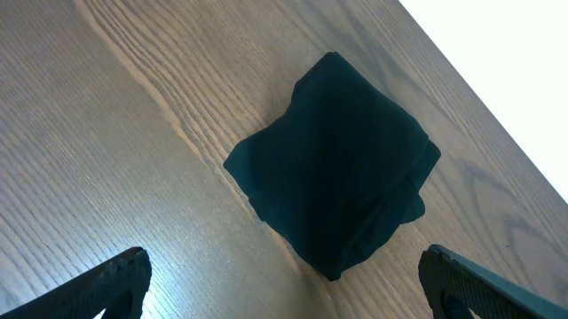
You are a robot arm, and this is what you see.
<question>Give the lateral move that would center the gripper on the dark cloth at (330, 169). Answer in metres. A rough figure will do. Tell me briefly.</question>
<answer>From here, 0.04 m to the right.</answer>
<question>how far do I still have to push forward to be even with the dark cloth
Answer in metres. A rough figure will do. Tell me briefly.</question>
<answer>Approximately 0.18 m.</answer>
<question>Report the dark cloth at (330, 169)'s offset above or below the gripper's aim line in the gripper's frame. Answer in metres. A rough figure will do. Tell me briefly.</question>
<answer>Move 0.06 m down.</answer>
